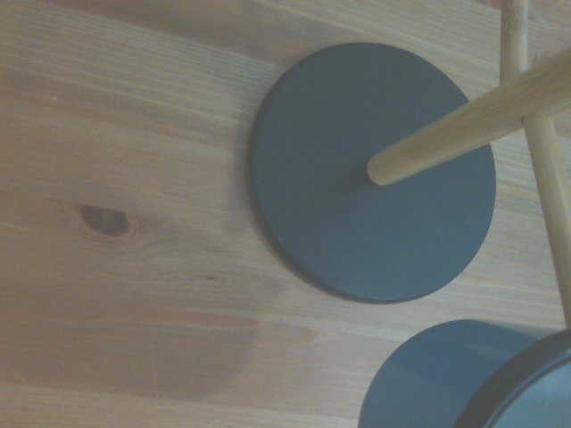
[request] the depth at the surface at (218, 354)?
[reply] approx. 0.292 m
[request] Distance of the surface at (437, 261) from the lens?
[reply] approx. 0.317 m
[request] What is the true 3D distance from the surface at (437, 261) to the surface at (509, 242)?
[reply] approx. 0.066 m
